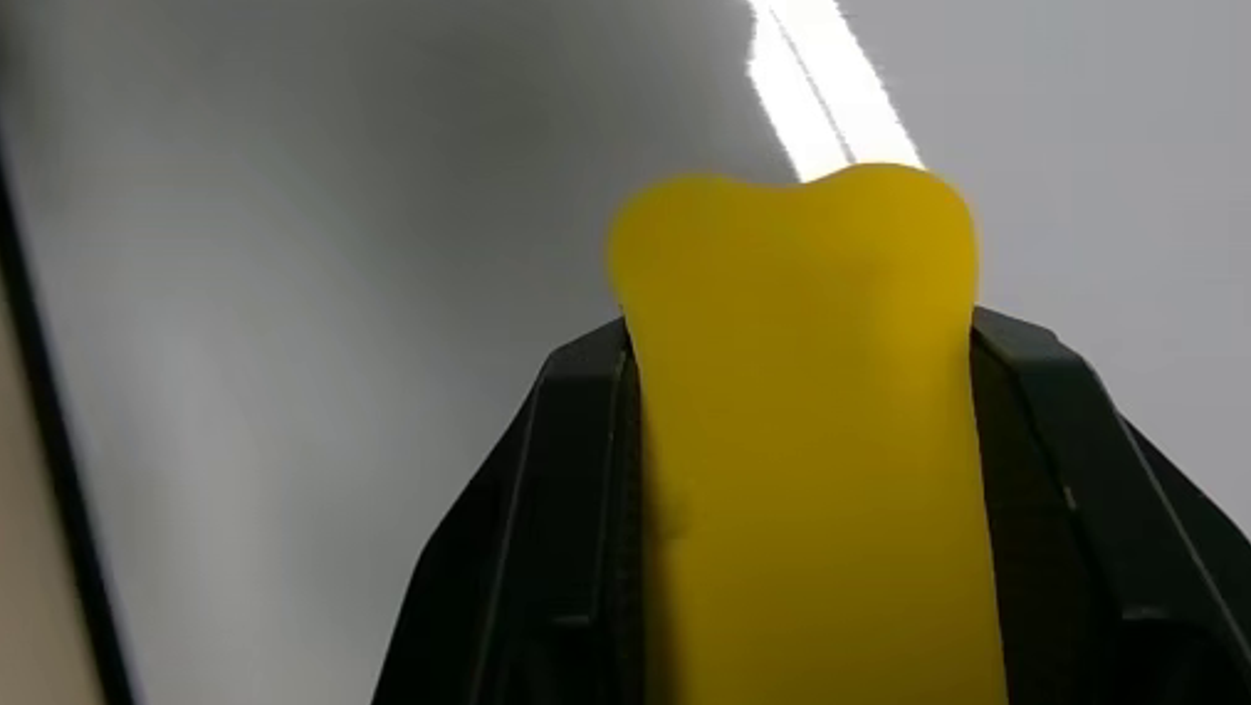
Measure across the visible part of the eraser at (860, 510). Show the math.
Real size ≈ 2.8 cm
Endpoints: (653, 529), (983, 499)
Size in the image = √((983 - 653)² + (529 - 499)²) = 331 px
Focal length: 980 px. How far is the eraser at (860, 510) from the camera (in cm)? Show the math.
Distance = focal length × real size / size in the image = 980 × 2.8 / 331 = 8.3 cm
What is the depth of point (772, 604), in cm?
7.8
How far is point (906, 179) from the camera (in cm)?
9.1
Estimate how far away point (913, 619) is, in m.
0.077
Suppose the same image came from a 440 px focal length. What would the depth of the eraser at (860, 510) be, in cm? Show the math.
Distance = focal length × real size / size in the image = 440 × 2.8 / 331 = 3.7 cm
